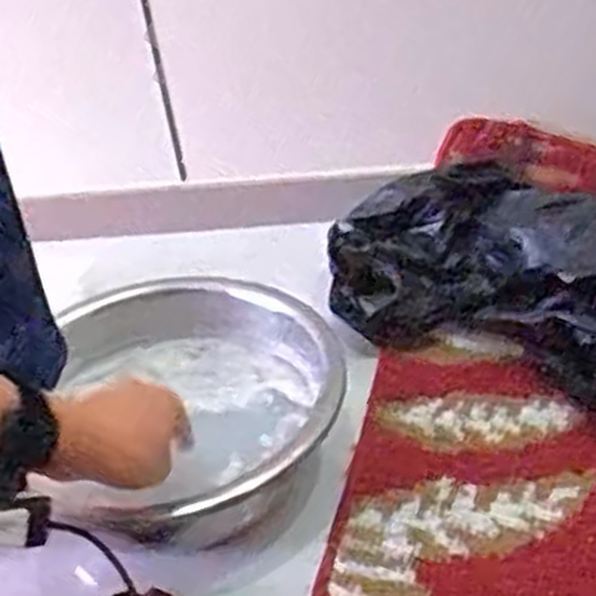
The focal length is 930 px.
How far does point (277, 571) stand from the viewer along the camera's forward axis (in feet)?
2.293

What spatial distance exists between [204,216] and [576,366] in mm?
480

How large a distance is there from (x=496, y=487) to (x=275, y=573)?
190mm

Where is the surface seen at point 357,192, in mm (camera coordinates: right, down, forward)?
(66, -112, 1037)

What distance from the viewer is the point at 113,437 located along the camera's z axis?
0.583 metres

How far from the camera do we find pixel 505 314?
0.861 metres

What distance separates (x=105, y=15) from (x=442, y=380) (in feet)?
1.658

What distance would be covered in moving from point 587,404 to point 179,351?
1.205 ft

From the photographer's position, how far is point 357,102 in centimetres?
139.5

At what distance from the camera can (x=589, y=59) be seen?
111.8 cm

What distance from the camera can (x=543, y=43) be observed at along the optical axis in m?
1.138

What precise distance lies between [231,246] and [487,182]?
0.983ft

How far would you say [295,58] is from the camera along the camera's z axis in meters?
1.398

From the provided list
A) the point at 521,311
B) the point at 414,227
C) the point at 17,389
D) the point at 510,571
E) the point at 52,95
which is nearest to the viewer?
the point at 17,389

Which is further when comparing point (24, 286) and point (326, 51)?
point (326, 51)

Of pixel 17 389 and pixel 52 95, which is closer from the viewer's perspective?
pixel 17 389

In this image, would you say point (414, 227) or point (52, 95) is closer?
point (414, 227)

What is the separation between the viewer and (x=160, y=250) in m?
1.097

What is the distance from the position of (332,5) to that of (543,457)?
2.511 ft

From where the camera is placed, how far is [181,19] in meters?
1.424

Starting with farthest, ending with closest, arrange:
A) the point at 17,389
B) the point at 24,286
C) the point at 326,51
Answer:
1. the point at 326,51
2. the point at 24,286
3. the point at 17,389

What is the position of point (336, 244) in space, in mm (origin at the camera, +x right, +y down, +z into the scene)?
(40, -52, 962)

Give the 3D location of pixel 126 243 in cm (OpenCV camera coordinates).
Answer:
(-19.4, -5.9, 110.4)
